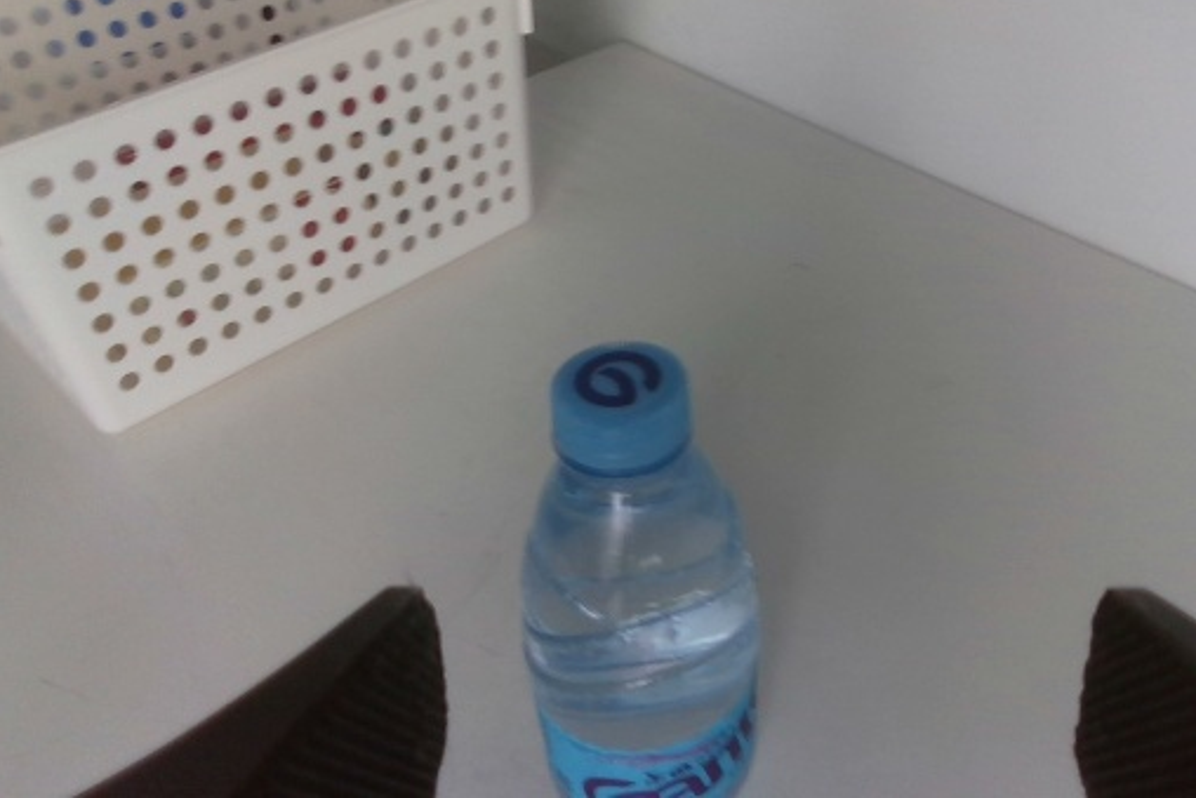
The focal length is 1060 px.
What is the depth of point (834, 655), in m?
0.376
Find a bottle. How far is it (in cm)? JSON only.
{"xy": [639, 587], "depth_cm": 24.9}
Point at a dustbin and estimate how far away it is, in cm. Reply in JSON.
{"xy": [241, 165], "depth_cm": 44.7}
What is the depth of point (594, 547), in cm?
24.5
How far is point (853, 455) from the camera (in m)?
0.455
